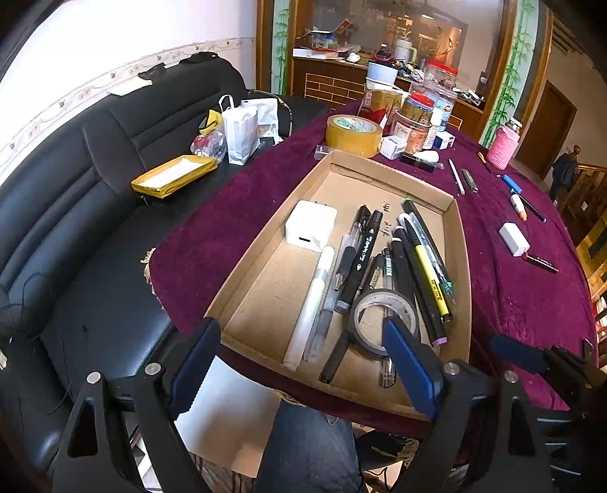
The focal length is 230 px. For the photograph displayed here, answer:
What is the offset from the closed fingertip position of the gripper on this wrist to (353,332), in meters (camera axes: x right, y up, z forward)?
(0.039, -0.024, 0.038)

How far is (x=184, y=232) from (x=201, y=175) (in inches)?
27.41

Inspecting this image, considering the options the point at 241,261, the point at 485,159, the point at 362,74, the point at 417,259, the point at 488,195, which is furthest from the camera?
the point at 362,74

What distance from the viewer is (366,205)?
0.28m

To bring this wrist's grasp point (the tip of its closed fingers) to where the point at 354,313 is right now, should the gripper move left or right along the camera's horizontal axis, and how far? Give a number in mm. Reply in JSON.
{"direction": "right", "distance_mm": 41}

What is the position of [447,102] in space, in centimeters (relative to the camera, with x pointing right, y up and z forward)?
(37.6, 39.6, 41.9)

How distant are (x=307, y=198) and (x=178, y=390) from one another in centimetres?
26.3

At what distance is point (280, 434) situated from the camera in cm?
28.4

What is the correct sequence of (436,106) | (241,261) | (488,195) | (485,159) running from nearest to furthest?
(241,261)
(488,195)
(436,106)
(485,159)

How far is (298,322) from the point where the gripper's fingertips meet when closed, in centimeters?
6.1

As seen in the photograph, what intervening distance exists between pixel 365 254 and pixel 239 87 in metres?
1.45

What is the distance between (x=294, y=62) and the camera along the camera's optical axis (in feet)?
3.65

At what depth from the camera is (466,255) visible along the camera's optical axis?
0.710ft

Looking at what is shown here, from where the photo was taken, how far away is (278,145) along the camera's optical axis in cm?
38.6

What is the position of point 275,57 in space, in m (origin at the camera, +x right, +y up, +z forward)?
(-0.192, 1.409, 1.212)

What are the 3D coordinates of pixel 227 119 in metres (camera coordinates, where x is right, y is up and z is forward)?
(-0.295, 0.534, 0.769)

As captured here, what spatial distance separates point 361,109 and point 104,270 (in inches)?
36.61

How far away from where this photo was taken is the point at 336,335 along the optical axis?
0.616 feet

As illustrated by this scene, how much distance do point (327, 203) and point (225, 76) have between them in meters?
1.29

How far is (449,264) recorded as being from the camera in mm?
245

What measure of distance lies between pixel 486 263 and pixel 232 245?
35.3cm

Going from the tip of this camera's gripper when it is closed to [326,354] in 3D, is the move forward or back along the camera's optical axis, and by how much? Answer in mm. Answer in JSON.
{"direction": "forward", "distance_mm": 47}

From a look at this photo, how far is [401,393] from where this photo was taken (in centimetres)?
15.8

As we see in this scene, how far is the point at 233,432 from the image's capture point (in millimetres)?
669

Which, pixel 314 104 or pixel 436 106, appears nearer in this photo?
pixel 436 106

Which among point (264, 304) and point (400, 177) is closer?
point (264, 304)
